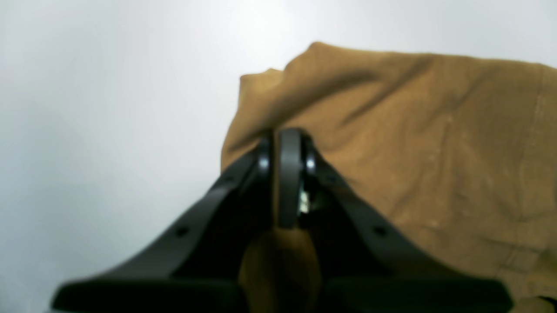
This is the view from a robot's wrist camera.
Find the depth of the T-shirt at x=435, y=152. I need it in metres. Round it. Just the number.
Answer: 0.14
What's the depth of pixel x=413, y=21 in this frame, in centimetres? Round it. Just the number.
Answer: 13
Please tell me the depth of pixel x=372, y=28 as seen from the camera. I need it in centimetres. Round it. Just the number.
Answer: 13
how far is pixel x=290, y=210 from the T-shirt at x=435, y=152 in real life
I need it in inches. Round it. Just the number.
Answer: 4
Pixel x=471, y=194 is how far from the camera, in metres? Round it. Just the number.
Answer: 0.14
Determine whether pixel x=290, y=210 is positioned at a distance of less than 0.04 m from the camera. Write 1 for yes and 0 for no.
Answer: 0
